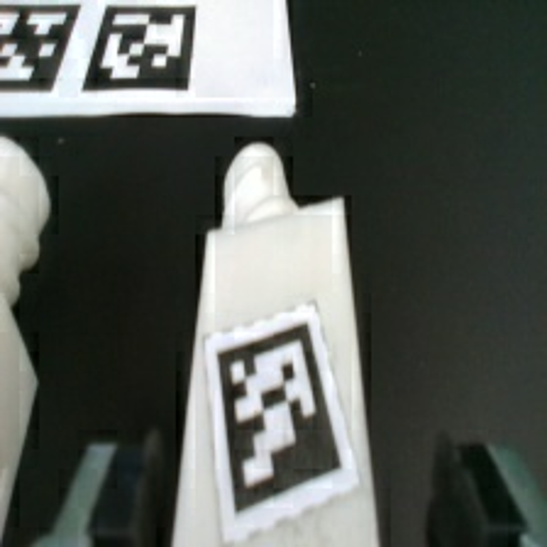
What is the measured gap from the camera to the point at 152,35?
0.197 metres

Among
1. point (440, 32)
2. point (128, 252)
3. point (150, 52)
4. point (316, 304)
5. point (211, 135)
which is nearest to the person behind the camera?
point (316, 304)

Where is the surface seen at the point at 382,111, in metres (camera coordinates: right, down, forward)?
(0.049, -0.041, 0.180)

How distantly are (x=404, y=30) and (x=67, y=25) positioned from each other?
0.177 metres

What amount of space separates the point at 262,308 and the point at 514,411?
0.085 metres

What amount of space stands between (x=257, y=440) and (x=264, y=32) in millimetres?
159

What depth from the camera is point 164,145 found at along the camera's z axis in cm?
16.3

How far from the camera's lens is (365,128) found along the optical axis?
0.570ft

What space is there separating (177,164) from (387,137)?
0.091 metres

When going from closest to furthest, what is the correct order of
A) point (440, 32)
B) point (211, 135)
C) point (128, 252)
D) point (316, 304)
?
point (316, 304)
point (128, 252)
point (211, 135)
point (440, 32)

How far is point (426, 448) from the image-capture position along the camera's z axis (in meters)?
0.112

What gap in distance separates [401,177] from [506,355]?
0.056 meters

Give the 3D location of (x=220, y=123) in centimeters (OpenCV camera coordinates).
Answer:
(-2.5, -3.6, 17.1)

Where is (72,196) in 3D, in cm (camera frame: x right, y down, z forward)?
(-7.8, -1.6, 14.8)

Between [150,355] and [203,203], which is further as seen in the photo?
[203,203]

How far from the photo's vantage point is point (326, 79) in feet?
0.619

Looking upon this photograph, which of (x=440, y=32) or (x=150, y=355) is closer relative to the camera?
(x=150, y=355)

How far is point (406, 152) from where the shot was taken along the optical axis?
168 mm

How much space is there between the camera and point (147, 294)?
13.0 cm

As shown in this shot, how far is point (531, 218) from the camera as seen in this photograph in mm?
154

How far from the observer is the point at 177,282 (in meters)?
0.133

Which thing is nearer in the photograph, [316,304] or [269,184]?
[316,304]

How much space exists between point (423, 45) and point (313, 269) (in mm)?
152
